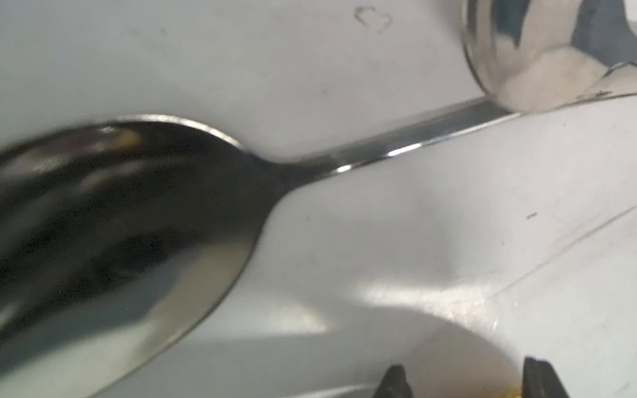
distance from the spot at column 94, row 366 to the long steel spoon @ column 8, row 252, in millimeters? 22
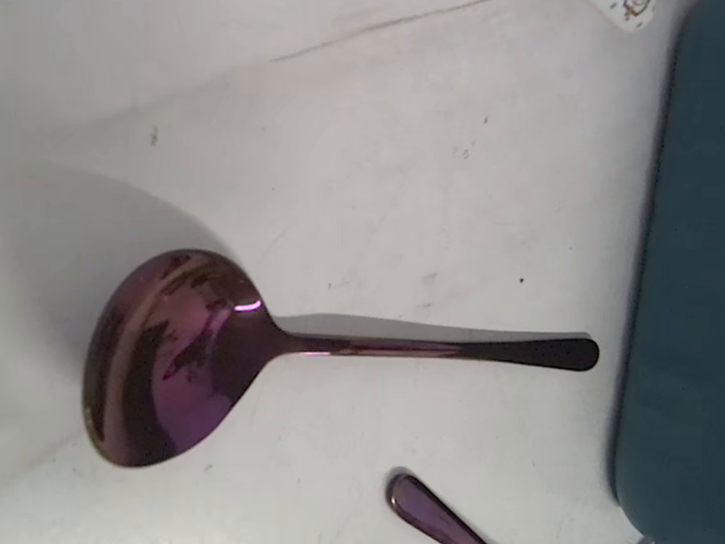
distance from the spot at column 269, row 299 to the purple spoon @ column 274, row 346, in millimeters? 11
